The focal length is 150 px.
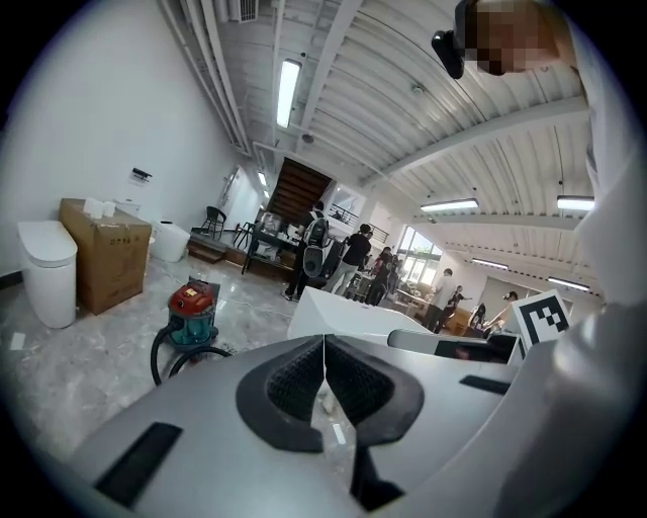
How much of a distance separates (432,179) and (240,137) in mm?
3878

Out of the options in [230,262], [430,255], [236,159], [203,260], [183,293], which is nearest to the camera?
[183,293]

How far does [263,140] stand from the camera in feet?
9.118

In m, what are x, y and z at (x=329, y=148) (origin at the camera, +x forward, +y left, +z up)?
(2.697, -0.127, 2.266)

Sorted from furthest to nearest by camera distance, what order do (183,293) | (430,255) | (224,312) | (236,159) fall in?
(430,255) → (236,159) → (224,312) → (183,293)

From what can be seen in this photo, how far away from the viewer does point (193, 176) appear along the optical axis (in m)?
2.144

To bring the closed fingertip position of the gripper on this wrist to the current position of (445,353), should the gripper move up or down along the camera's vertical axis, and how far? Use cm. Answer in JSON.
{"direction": "down", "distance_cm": 3.5}

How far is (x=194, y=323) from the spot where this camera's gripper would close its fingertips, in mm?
1062

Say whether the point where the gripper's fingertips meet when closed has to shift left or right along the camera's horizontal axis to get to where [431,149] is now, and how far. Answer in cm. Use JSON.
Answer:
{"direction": "right", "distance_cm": 148.5}

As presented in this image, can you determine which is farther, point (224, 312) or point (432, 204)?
point (432, 204)

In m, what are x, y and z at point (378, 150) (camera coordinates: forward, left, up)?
(2.217, -0.957, 1.889)

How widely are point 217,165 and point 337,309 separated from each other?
154.62 inches

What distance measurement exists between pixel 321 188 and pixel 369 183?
4.783 feet

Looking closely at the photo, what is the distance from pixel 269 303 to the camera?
6.747 feet

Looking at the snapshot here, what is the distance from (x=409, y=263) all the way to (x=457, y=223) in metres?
1.961

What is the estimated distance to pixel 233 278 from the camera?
2289 millimetres

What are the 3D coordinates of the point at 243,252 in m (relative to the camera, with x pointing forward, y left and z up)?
(3.048, 1.692, 0.165)

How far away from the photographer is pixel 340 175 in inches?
128.78

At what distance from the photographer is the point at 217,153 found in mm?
2525

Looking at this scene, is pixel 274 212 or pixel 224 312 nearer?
pixel 224 312

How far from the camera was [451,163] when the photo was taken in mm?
1671

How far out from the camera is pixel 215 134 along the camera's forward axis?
210.0cm

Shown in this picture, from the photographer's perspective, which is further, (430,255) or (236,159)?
(430,255)

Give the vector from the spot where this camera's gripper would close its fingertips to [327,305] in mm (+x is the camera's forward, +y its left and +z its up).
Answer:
(1111, -27, -313)

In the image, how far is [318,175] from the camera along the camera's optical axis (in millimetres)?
3736

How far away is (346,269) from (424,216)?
2.783 meters

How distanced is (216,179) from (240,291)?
116.66 inches
